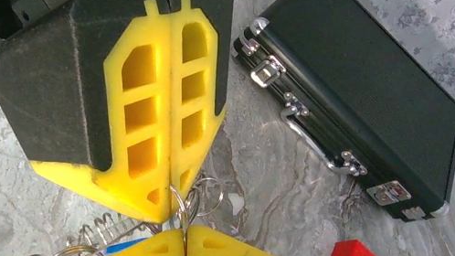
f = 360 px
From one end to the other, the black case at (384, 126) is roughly 11 inches.
